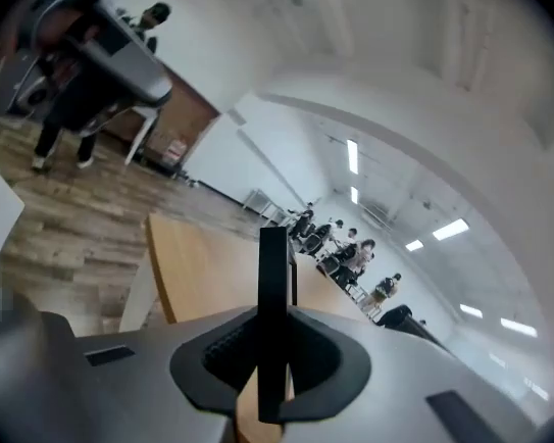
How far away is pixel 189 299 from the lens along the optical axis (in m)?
0.212

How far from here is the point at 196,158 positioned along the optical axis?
2.944 m

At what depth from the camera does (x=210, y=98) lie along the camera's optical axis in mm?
2322

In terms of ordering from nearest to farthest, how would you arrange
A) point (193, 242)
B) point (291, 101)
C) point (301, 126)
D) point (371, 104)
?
point (193, 242) → point (371, 104) → point (291, 101) → point (301, 126)

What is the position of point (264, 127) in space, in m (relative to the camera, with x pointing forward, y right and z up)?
(3.366, -0.282, 2.247)

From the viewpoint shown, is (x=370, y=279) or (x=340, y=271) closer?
(x=340, y=271)

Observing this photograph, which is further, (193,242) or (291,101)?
(291,101)

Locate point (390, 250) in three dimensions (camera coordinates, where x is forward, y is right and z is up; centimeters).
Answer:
(495.0, 421.0, -103.9)

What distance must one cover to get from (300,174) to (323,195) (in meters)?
1.977

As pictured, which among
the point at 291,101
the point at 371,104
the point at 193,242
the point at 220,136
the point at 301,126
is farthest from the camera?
the point at 301,126

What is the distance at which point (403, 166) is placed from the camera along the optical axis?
9.893 ft

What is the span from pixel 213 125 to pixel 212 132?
0.145m

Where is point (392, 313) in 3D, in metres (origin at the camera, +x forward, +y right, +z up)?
(2.017, 1.973, -1.544)

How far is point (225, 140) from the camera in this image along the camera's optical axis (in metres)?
3.081

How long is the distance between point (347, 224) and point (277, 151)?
3974 mm

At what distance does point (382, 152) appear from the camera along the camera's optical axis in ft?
10.641

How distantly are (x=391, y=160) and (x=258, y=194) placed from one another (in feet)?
12.533

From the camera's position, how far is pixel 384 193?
4547 mm

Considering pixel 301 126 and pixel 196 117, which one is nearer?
pixel 196 117

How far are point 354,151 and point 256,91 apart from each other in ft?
8.250

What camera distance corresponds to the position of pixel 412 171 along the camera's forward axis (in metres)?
2.873

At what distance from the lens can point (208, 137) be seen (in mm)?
2793

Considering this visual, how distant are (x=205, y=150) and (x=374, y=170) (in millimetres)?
4554
